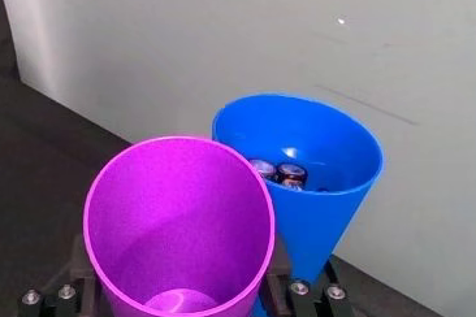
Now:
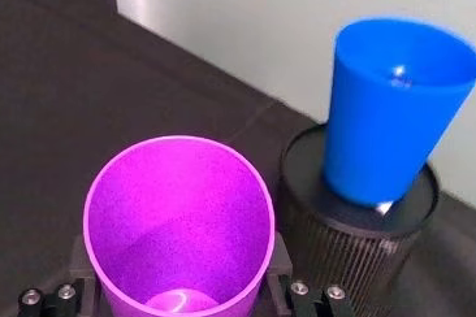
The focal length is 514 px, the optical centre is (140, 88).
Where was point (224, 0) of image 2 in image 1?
[126, 42]
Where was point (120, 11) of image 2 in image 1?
[22, 54]
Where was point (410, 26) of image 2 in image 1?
[288, 114]
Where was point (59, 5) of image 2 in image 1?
out of view
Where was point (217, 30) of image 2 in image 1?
[123, 73]
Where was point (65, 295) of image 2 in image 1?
on the gripper
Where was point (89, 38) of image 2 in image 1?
out of view
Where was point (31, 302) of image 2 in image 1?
on the gripper
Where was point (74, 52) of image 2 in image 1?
out of view
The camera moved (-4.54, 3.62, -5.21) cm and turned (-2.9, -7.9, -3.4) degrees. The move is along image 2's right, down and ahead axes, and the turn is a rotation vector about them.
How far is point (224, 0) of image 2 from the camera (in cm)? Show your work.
In image 1: (126, 42)
Lens distortion: small
Without the rotation = (126, 42) rotated by (2.9, 7.9, 3.4) degrees = (201, 17)
Parallax in x = 201 - 224 = -23 px
Pixels from centre = 201 - 140 = 61 px
Depth = (focal length * move right - pixels from centre * move ahead) / parallax = (514 * (-4.54) - 61 * (-5.21)) / (-23) = (-2333.56 - (-317.81)) / (-23) = -2015.75 / (-23) = 87.6 cm
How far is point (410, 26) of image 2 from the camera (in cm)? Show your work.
In image 1: (288, 114)
Lens distortion: small
Without the rotation = (288, 114) rotated by (2.9, 7.9, 3.4) degrees = (367, 100)
Parallax in y = 100 - 26 = 74 px
Pixels from centre = 100 - 88 = 12 px
Depth = (focal length * move down - pixels from centre * move ahead) / parallax = (514 * 3.62 - 12 * (-5.21)) / 74 = (1860.68 - (-62.52)) / 74 = 1923.2 / 74 = 26.0 cm
